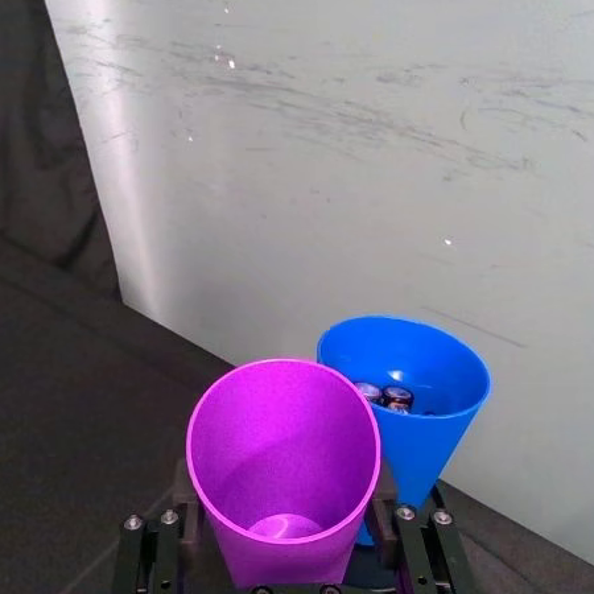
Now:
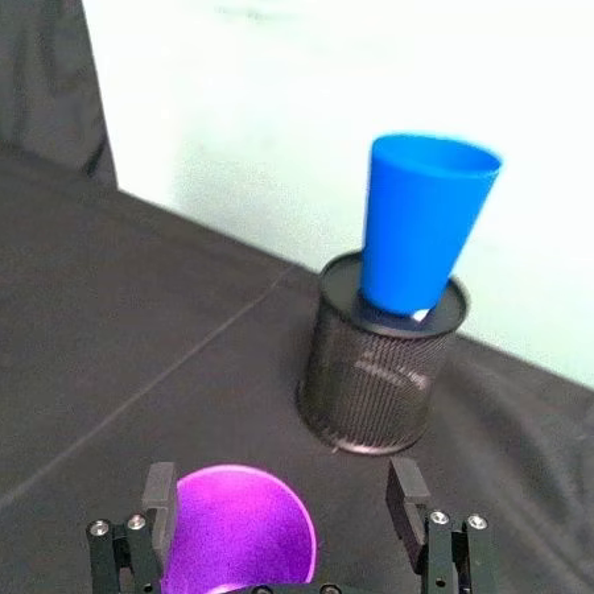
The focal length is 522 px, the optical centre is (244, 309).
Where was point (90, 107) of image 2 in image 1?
[81, 179]
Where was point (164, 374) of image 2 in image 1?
[96, 558]
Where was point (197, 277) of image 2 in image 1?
[157, 410]
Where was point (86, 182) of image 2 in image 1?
[58, 278]
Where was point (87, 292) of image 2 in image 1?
[31, 434]
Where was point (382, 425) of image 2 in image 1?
out of view
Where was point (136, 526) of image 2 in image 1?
on the gripper
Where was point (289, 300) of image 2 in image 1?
hidden
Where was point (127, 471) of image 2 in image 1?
out of view
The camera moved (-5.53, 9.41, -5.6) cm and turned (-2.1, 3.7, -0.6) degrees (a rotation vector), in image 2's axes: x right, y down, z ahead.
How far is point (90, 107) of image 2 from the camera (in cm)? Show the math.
Match in image 1: (81, 179)
Lens distortion: small
Without the rotation = (81, 179) rotated by (2.1, -3.7, 0.6) degrees = (43, 153)
Shift in x = 43 − 90 = -47 px
Pixels from centre = 43 − 244 = -201 px
Depth = (focal length × move right − pixels from centre × move ahead) / shift = (522 × (-5.53) − (-201) × (-5.6)) / (-47) = (-2886.66 − 1125.6) / (-47) = -4012.26 / (-47) = 85.4 cm
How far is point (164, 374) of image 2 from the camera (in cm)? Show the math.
Match in image 1: (96, 558)
Lens distortion: small
Without the rotation = (96, 558) rotated by (2.1, -3.7, 0.6) degrees = (59, 538)
Shift in y = 538 − 374 = 164 px
Pixels from centre = 538 − 309 = 229 px
Depth = (focal length × move down − pixels from centre × move ahead) / shift = (522 × 9.41 − 229 × (-5.6)) / 164 = (4912.02 − (-1282.4)) / 164 = 6194.42 / 164 = 37.8 cm
